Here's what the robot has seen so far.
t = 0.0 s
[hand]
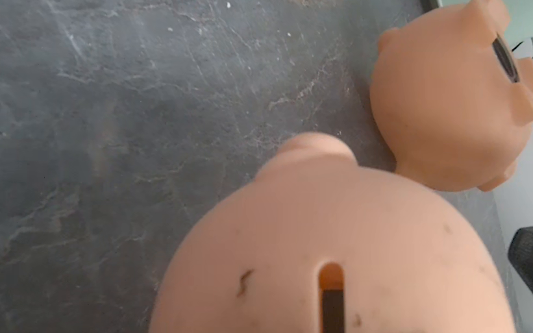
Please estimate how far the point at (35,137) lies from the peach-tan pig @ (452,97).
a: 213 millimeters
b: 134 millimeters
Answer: a
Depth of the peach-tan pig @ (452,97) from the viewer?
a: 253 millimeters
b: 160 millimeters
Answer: a
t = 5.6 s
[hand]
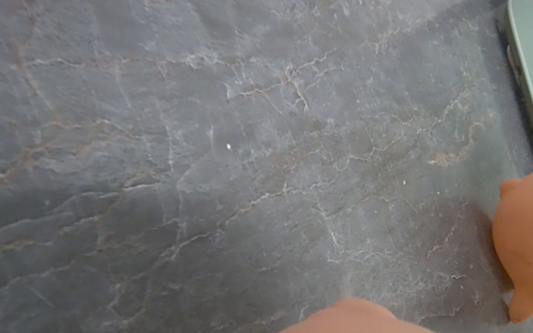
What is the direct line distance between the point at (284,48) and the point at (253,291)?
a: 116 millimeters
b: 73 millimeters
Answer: a
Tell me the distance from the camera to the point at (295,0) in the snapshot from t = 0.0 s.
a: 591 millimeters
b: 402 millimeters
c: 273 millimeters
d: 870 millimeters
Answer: c
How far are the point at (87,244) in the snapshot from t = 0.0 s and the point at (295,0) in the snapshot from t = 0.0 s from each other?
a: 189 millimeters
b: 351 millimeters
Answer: a
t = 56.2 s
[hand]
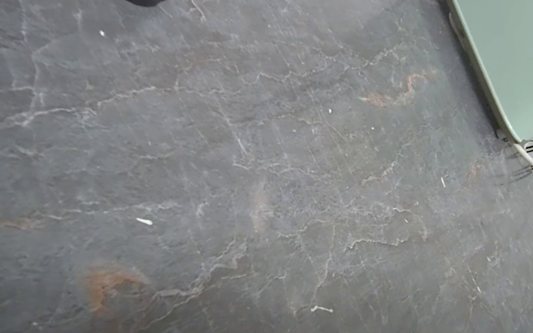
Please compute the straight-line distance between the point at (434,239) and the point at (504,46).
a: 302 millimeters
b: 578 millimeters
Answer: a
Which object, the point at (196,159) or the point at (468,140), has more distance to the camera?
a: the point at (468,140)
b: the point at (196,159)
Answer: a
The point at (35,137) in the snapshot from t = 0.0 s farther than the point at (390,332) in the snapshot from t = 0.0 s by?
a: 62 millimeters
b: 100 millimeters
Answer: a
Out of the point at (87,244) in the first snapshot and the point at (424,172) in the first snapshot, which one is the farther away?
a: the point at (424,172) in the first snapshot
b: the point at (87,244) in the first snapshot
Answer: a
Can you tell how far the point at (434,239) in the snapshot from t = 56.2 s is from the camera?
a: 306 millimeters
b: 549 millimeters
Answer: a
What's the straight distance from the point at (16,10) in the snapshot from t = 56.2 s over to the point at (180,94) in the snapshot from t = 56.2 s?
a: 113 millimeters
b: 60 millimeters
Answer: b
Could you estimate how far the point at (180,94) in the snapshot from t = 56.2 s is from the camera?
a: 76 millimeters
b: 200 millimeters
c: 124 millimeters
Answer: b
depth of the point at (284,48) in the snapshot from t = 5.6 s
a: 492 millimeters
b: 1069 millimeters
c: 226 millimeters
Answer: c
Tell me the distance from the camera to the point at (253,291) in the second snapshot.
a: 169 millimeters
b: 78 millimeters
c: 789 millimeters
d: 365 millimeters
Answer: a
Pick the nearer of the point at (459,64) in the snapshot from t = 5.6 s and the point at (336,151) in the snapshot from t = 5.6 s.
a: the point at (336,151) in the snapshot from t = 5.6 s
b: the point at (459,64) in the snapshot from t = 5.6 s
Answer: a
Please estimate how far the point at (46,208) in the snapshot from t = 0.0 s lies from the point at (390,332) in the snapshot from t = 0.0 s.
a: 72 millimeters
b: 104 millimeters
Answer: b
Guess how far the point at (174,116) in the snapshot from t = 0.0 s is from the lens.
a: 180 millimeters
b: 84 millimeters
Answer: a
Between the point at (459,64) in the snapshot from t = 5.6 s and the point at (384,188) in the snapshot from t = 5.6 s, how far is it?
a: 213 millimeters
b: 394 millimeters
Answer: a
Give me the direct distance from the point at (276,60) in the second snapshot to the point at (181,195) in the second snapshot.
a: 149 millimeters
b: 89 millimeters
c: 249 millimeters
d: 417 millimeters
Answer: b
